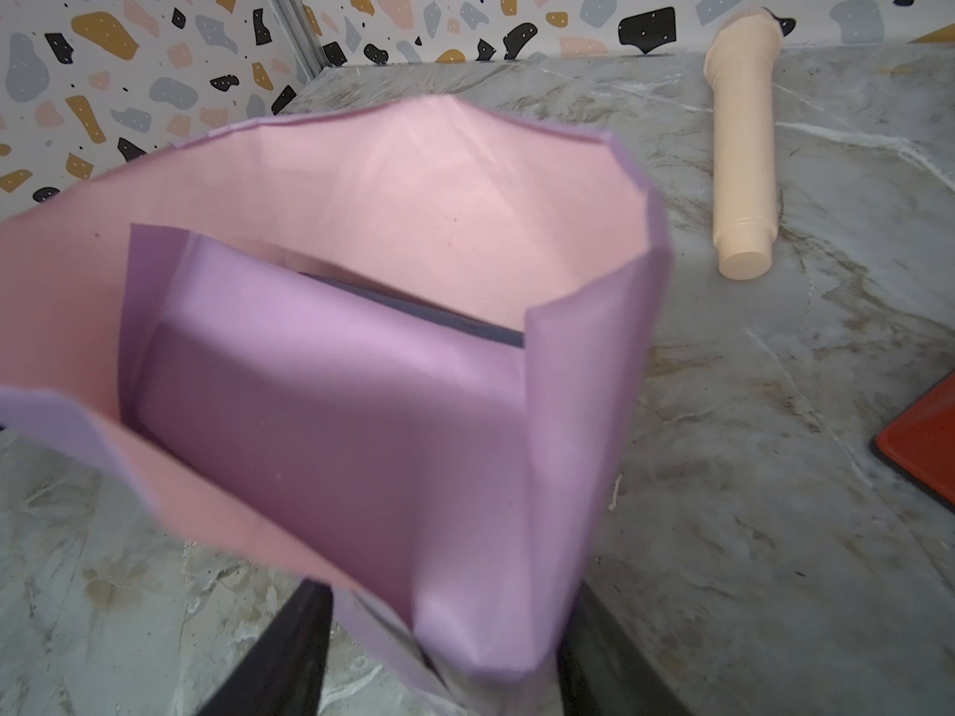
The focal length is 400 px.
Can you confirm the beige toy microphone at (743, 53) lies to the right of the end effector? Yes
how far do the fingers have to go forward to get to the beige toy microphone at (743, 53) About 11.4 in
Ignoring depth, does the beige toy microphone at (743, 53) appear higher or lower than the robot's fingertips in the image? Higher
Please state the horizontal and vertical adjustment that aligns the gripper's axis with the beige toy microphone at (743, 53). Right by 8.8 in, up by 5.5 in
